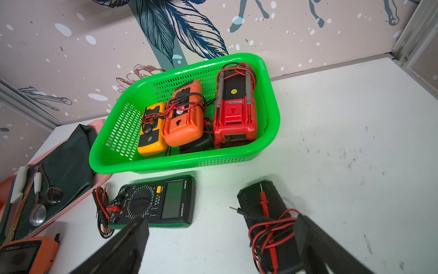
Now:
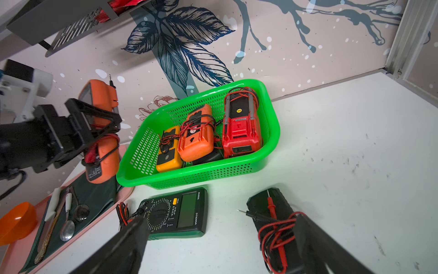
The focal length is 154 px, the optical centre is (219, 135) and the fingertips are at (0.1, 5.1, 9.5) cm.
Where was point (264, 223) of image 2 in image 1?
[255, 221]
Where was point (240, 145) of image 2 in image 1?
[233, 132]
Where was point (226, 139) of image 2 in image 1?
[218, 125]
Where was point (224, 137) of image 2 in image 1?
[215, 122]
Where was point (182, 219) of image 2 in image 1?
[167, 209]
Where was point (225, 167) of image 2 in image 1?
[216, 158]
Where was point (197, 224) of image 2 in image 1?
[183, 215]
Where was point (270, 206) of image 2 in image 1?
[262, 203]
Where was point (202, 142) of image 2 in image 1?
[190, 127]
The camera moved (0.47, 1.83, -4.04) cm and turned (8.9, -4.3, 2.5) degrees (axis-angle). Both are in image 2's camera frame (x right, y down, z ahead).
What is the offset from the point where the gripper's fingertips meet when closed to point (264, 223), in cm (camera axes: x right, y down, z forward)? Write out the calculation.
Match in image 1: (255, 221)
Lens distortion: small
Corrected for the turn = (255, 221) rotated by (-8.9, 4.3, -2.5) degrees = (277, 256)
Shift in y = 256 - 223 = 33 px
Pixels from centre = 256 - 135 = 121 px
Depth = (focal length · move down - pixels from centre · move ahead) / shift = (154 · 1.83 - 121 · (-4.04)) / 33 = (281.82 - (-488.84)) / 33 = 770.66 / 33 = 23.4 cm
Right of the camera ≈ 6.7 cm
Down from the camera ≈ 12.4 cm
Offset = (right, down, depth) - fingertips = (6.7, 12.4, 23.4) - (0.1, 5.1, 9.5) = (6.6, 7.3, 13.9) cm
Between the fingers? no
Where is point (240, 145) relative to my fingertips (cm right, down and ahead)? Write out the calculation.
Match in image 1: (233, 132)
Lens distortion: small, but non-square pixels can throw off triangulation
Estimated depth ≈ 30.8 cm
Right of the camera ≈ 4.1 cm
Down from the camera ≈ 1.7 cm
Offset = (right, down, depth) - fingertips = (4.1, 1.7, 30.8) - (0.1, 5.1, 9.5) = (4.0, -3.4, 21.3) cm
Between the fingers? no
